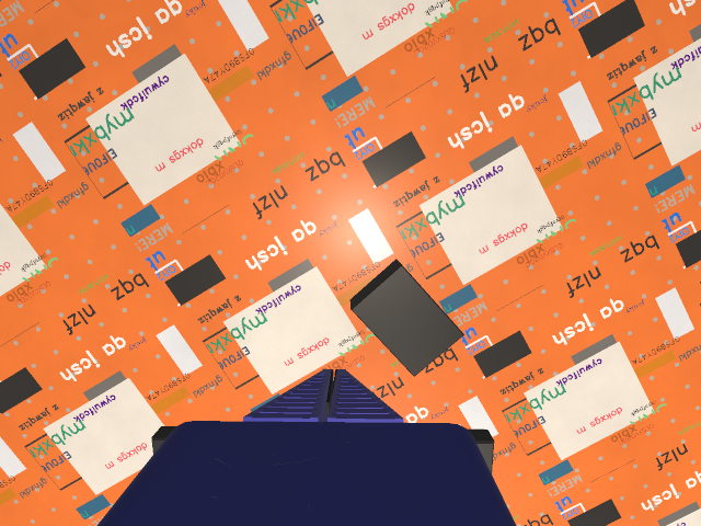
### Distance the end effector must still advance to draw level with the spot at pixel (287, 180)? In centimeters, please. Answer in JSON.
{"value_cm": 10.8}

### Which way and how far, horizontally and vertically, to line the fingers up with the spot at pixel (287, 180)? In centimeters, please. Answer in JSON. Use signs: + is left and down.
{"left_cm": 3.8, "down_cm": -8.8}

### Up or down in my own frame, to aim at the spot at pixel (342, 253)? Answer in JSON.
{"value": "up"}

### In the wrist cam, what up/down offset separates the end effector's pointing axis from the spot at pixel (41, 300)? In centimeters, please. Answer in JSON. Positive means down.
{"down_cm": -0.3}

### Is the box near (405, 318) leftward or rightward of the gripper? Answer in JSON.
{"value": "right"}

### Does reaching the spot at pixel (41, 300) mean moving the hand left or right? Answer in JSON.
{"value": "left"}

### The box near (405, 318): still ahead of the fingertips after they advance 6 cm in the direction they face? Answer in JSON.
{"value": true}

